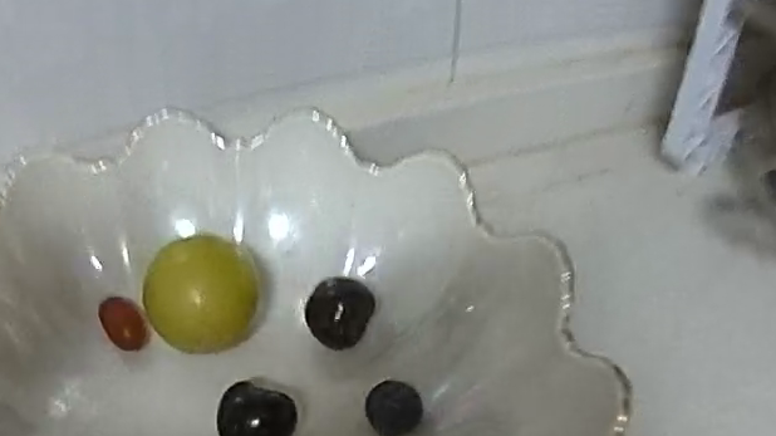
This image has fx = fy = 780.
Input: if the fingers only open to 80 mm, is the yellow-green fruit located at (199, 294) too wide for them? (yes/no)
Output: No.
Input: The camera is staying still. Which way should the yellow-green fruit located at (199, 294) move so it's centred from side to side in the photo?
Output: right
